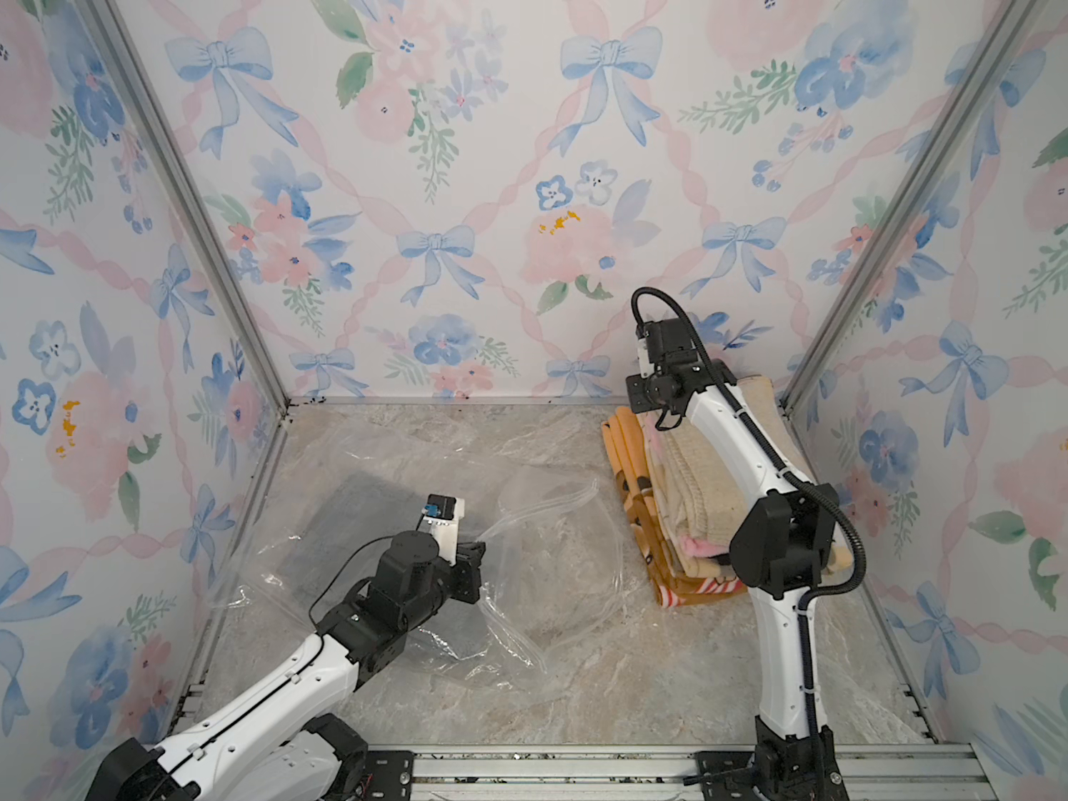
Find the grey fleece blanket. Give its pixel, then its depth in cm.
(343, 515), 98.9 cm
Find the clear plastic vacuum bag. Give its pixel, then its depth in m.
(555, 551), 0.995 m
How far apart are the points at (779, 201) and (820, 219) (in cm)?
8.8
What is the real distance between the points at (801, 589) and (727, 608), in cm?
31.9
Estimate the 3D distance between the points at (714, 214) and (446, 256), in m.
0.487
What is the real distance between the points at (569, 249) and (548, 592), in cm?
62.9
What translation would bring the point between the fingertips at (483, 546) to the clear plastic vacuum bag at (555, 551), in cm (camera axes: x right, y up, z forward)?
12.7, -4.0, 18.2
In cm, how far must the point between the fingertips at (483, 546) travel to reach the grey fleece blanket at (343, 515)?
32.1
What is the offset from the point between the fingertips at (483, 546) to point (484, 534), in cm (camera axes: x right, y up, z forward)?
0.3, 2.2, -1.7
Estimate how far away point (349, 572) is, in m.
0.687
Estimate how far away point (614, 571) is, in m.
0.944
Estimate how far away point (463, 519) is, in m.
0.731
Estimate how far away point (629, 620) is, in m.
0.913
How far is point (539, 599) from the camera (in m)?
0.935
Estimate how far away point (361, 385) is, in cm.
124.7
